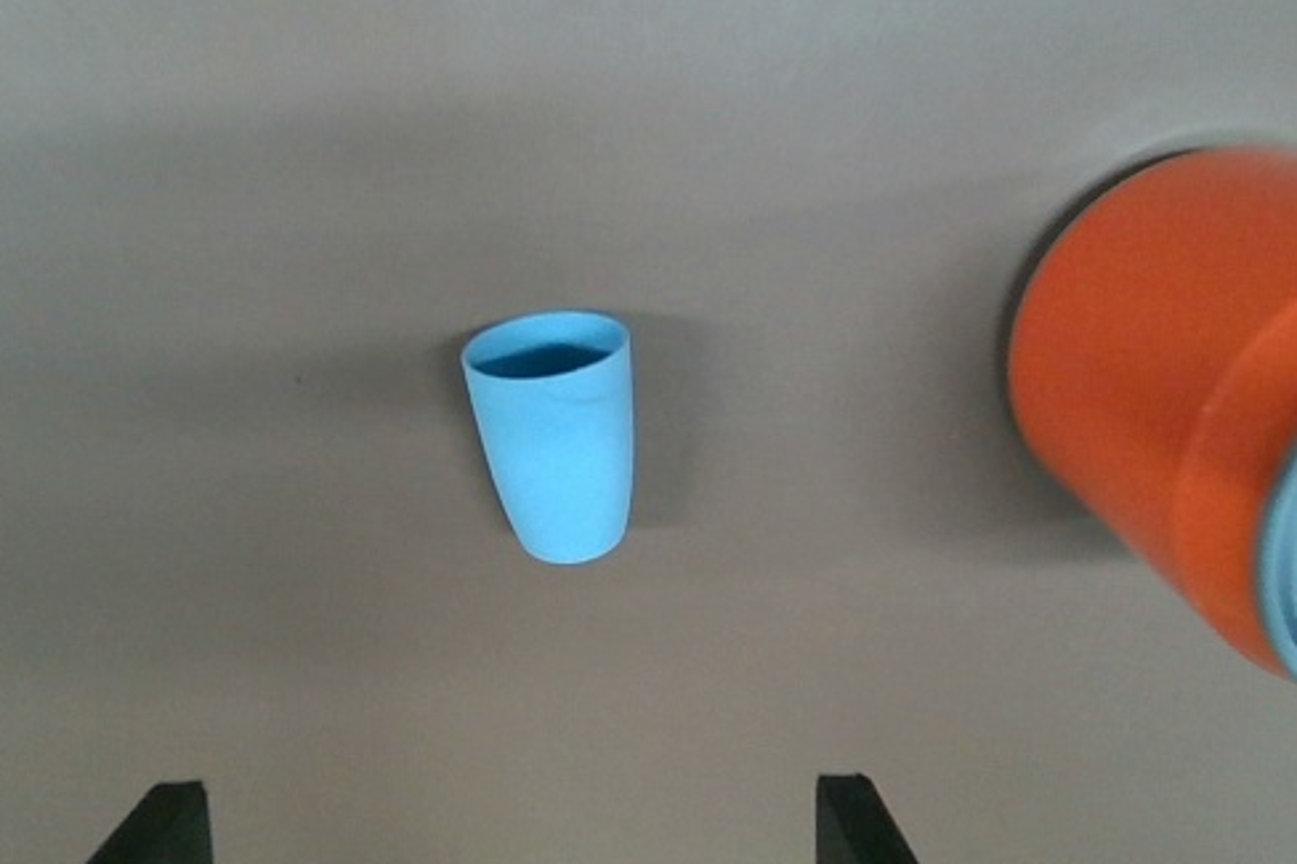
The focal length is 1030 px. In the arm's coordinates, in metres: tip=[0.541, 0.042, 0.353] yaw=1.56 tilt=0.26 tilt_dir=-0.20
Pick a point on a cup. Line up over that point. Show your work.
Cup: at (551, 439)
Spot straight below the gripper: (588, 278)
Offset right in the picture ~ -0.014 m
Offset up in the picture ~ -0.058 m
Picture right, in the arm's axes = (cos(yaw), sin(yaw)) = (cos(1.56), sin(1.56)) = (0.011, 1.000)
Picture up, in the arm's axes = (-sin(yaw), cos(yaw)) = (-1.000, 0.011)
Move = offset right * picture right + offset up * picture up = -0.014 * (0.011, 1.000) + (-0.058) * (-1.000, 0.011) = (0.058, -0.015) m
New position = tip + move = (0.541, 0.042) + (0.058, -0.015) = (0.599, 0.027) m
Distance to move = sqrt(0.058**2 + (-0.015)**2) = 0.060 m
Lined up before the move (within 0.02 m)? 0.060 >= 0.02, so no
